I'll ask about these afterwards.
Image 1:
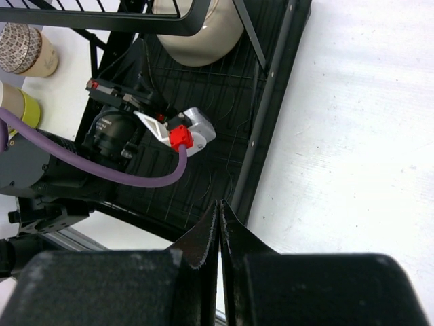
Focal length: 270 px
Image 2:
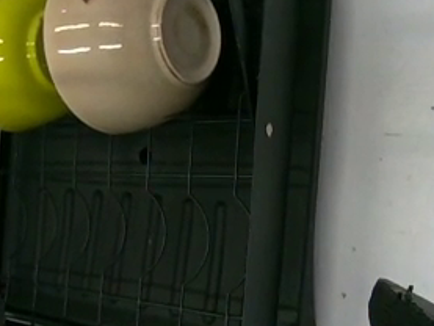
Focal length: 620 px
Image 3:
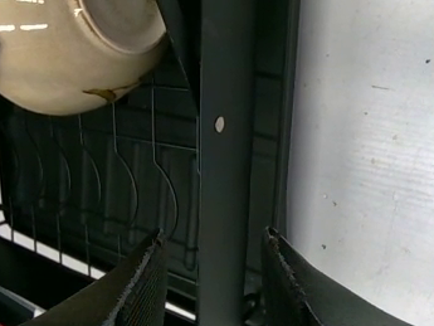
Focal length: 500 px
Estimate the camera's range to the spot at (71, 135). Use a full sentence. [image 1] The camera sees the spot at (71, 135) at a depth of 58.2 cm.
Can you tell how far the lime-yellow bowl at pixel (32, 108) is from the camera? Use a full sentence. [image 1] The range from the camera to the lime-yellow bowl at pixel (32, 108) is 59.5 cm.
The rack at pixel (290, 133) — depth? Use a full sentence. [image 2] The range from the camera to the rack at pixel (290, 133) is 38.2 cm.
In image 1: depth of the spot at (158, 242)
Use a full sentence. Relative to the camera, the spot at (158, 242) sits at a depth of 47.1 cm.
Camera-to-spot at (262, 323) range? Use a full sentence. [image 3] From the lens, the spot at (262, 323) is about 32.3 cm away.
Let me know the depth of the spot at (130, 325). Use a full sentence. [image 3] Relative to the camera, the spot at (130, 325) sits at a depth of 8.6 cm.
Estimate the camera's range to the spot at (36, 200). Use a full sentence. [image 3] The distance from the camera to the spot at (36, 200) is 46.0 cm.
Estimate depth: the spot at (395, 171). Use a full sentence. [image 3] The z-distance from the camera to the spot at (395, 171) is 28.9 cm.
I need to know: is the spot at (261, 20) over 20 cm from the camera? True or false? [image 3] true
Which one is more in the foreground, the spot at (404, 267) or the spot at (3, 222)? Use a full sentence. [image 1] Between the spot at (404, 267) and the spot at (3, 222), the lens is nearest to the spot at (3, 222).
